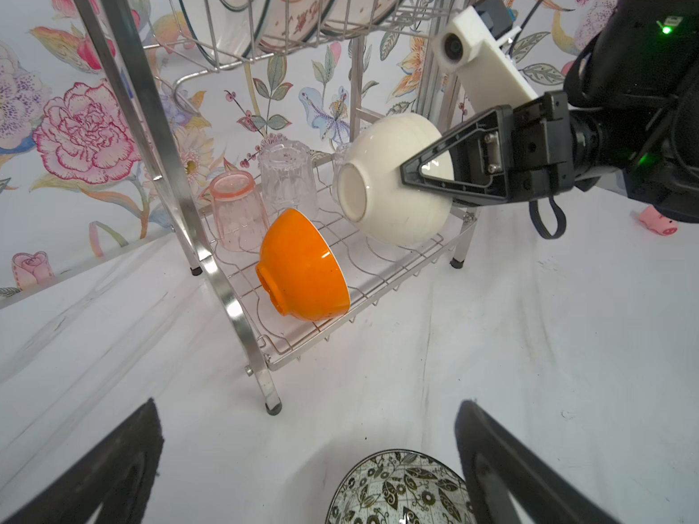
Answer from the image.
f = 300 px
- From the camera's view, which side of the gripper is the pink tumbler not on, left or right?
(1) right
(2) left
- (1) right
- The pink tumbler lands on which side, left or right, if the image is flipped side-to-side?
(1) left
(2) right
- (2) right
